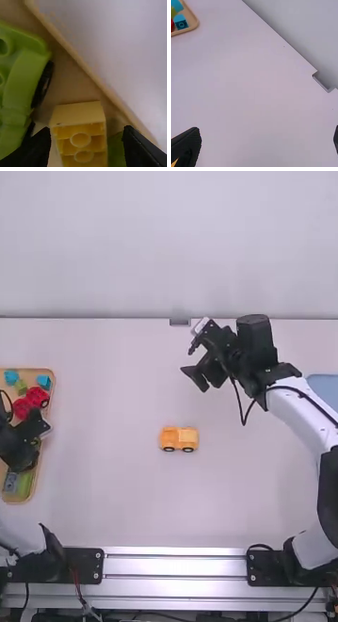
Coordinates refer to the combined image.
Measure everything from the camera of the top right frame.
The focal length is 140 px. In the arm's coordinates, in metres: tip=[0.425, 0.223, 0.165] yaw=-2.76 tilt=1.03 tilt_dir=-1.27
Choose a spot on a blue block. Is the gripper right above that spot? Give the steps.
Blue block: at (180, 22)
Spot straight below the gripper: (253, 159)
Error right in the image ≈ -0.223 m
Error up in the image ≈ 0.334 m
Image right, in the arm's axes = (cos(yaw), sin(yaw)) = (cos(-2.76), sin(-2.76)) = (-0.928, -0.372)
Image up, in the arm's axes = (-sin(yaw), cos(yaw)) = (0.372, -0.928)
Move = error right × image right + error up × image up = -0.223 × (-0.928, -0.372) + 0.334 × (0.372, -0.928) = (0.331, -0.227) m
New position = tip + move = (0.425, 0.223) + (0.331, -0.227) = (0.756, -0.004) m
Distance to move = √(0.331² + (-0.227)²) = 0.401 m
Lined up (within 0.02 m)? 0.401 ≥ 0.02, so no
